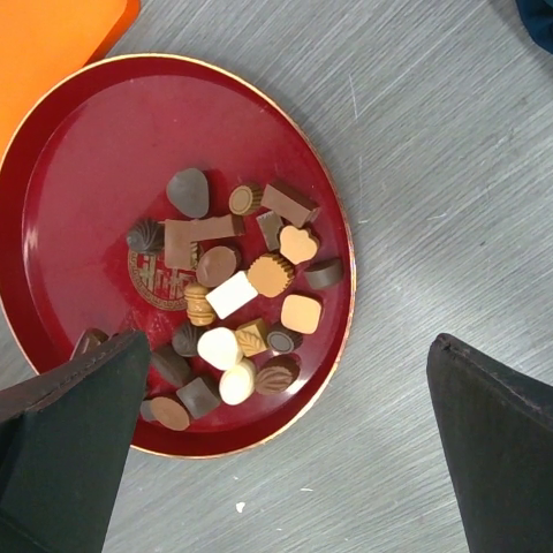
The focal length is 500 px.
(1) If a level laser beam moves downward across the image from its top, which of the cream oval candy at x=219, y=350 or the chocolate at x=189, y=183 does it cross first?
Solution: The chocolate.
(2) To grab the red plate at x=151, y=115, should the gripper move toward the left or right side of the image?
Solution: Left.
